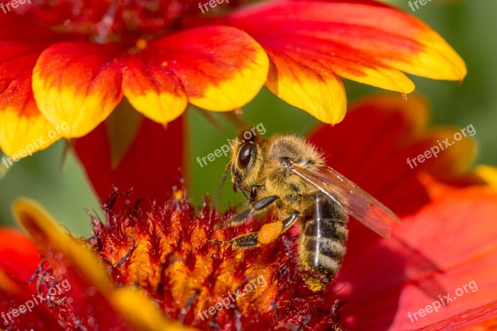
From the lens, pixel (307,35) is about 2.9 inches away.
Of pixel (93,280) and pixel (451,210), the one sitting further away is pixel (451,210).
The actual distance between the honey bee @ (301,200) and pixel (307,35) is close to 0.4 inches.
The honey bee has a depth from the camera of 2.9 inches.
